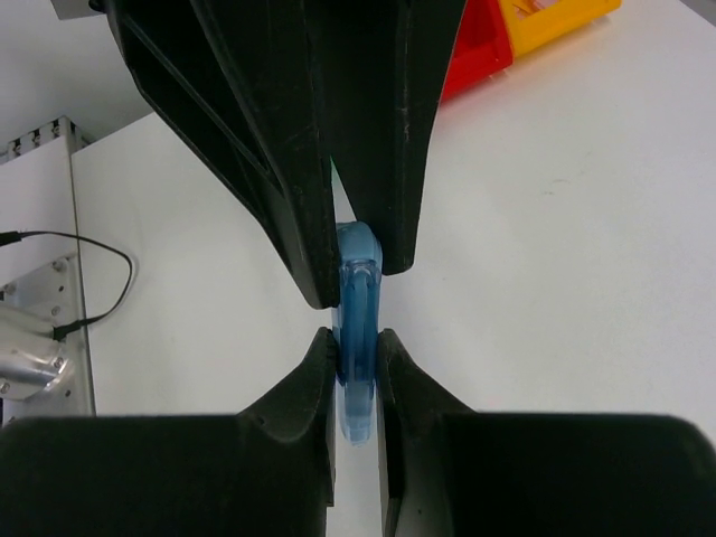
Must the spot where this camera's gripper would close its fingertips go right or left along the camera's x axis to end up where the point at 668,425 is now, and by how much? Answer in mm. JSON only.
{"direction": "right", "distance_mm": 26}

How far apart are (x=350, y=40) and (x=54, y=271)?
0.508 m

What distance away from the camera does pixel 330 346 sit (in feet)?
0.409

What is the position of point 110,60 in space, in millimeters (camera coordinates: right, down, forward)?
(-331, -275, 569)

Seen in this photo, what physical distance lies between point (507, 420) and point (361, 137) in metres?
0.083

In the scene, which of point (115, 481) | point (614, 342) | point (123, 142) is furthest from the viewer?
point (123, 142)

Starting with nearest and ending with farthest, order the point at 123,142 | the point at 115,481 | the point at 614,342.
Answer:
the point at 115,481, the point at 614,342, the point at 123,142

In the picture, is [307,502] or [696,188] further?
[696,188]

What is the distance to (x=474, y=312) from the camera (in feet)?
1.186

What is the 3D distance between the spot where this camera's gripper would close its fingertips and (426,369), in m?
0.217

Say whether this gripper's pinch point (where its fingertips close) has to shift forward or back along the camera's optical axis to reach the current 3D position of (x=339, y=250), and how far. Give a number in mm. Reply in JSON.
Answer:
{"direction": "back", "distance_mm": 42}

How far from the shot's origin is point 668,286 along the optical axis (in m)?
0.335

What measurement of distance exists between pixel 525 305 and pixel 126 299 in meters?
0.385

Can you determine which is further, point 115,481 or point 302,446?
point 302,446

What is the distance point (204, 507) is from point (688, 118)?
49.4 cm

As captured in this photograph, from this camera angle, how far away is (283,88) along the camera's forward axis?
0.073 metres

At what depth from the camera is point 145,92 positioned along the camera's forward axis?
0.106 meters

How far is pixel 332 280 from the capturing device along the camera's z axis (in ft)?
0.353

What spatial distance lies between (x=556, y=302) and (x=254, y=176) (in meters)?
0.304

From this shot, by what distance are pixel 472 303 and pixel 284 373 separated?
0.170 meters

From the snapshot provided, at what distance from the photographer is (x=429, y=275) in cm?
38.4

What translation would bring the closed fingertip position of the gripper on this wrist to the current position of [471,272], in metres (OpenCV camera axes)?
(0.094, -0.022, 0.228)

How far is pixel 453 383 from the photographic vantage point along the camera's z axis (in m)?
0.343

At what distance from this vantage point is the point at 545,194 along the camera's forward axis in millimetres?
390

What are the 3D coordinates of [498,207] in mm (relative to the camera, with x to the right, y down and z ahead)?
(121, -57, 395)

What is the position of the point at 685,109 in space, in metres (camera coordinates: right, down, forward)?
(0.291, -0.147, 0.394)

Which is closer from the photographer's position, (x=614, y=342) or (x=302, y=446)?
(x=302, y=446)
